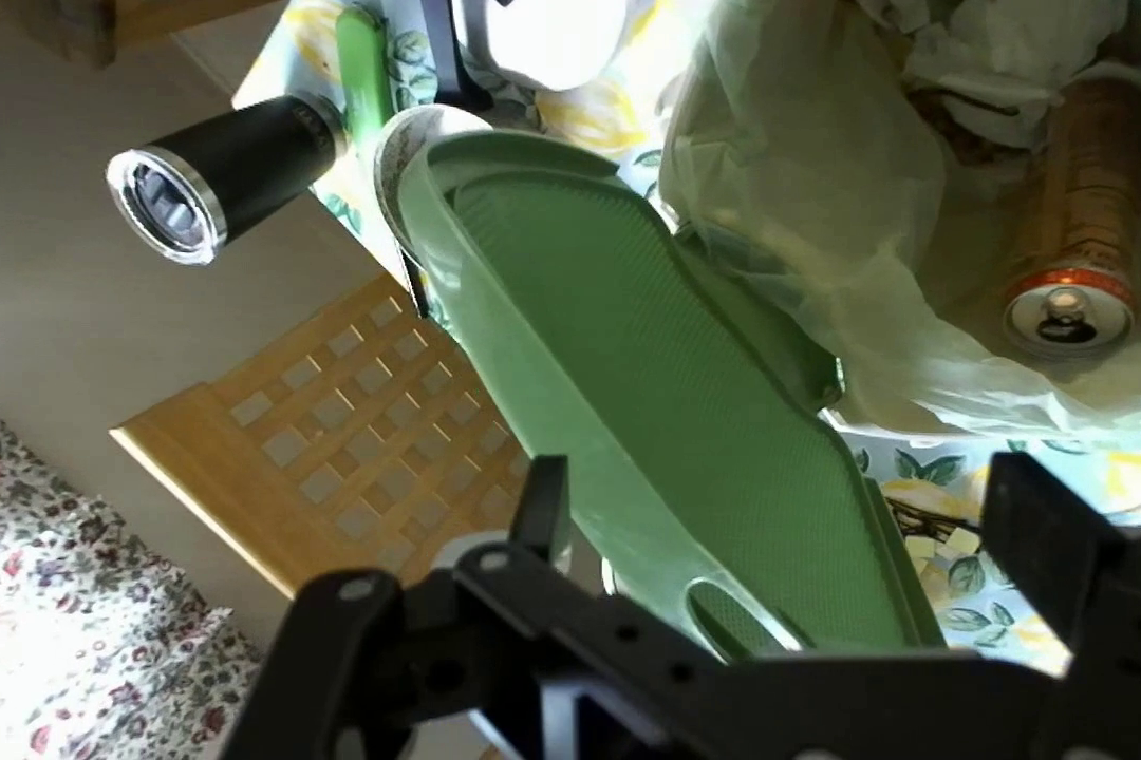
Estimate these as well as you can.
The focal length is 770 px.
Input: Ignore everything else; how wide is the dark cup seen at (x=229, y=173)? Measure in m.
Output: Close to 0.093 meters.
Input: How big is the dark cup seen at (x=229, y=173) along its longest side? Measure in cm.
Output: About 17.4 centimeters.
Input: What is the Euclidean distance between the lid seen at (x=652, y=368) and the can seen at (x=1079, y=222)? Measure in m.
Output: Estimated: 0.228 meters.
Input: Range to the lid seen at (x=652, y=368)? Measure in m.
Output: It's about 0.279 meters away.
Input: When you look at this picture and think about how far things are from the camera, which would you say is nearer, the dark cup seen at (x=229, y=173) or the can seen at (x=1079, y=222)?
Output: Should be the can.
